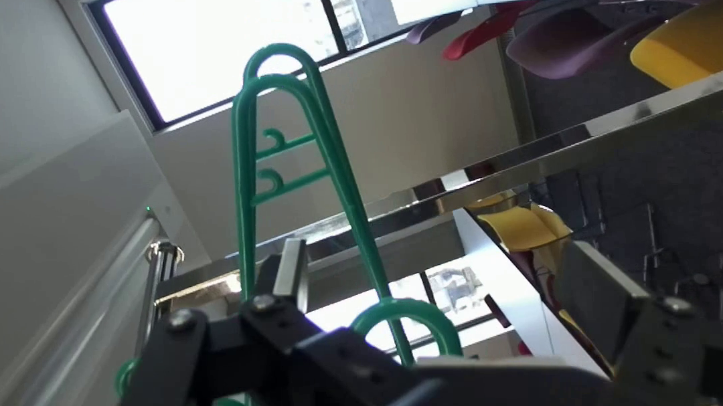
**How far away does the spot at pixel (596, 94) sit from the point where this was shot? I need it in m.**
2.56

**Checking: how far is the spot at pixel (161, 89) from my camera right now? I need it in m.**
3.27

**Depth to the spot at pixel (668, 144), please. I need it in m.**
2.14

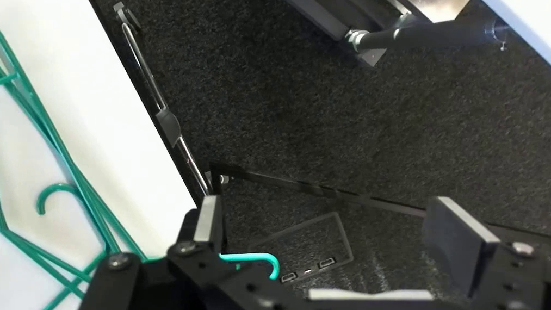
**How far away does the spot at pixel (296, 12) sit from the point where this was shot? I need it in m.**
1.14

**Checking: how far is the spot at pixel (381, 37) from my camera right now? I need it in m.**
0.89

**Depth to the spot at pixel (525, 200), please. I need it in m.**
1.43

